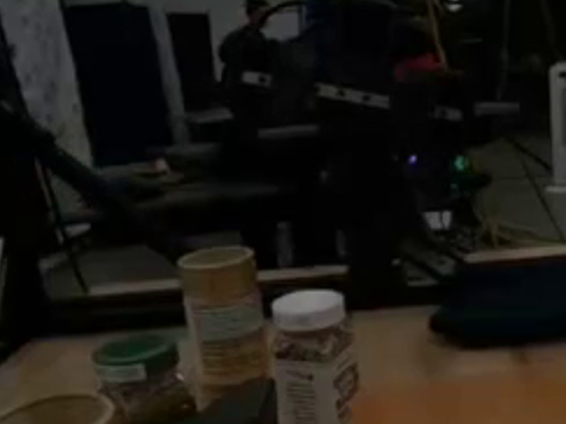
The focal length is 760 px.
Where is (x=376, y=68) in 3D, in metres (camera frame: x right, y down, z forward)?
(0.075, -0.112, 0.608)

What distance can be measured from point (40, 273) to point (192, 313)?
30.7 centimetres

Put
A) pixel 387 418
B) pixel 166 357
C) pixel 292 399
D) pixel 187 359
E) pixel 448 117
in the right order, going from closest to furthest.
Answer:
pixel 166 357
pixel 292 399
pixel 387 418
pixel 448 117
pixel 187 359

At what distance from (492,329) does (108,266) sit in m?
0.515

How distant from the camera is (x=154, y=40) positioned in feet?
17.438

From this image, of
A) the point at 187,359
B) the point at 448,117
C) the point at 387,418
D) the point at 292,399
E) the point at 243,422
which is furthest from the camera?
the point at 187,359

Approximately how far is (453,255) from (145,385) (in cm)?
45.0

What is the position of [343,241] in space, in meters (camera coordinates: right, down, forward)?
(0.063, 0.030, 0.774)

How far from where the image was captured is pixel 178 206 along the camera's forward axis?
115.5 cm

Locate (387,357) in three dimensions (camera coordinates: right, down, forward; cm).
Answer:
(8.9, 12.3, 63.2)

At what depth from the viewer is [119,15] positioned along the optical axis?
5.162m

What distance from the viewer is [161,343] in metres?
0.429

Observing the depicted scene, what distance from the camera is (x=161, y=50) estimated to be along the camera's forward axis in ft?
17.487

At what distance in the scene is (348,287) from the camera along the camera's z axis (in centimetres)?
77.4

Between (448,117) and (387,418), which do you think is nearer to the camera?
(387,418)

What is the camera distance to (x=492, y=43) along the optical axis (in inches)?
201.79

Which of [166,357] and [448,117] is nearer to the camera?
[166,357]

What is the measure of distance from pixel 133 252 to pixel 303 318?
582 millimetres

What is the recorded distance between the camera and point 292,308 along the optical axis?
46.0 cm

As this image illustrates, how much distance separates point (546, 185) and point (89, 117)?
9.722 feet

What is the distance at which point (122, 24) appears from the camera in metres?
5.167

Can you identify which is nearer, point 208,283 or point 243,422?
point 243,422

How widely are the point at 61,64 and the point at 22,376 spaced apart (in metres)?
4.296
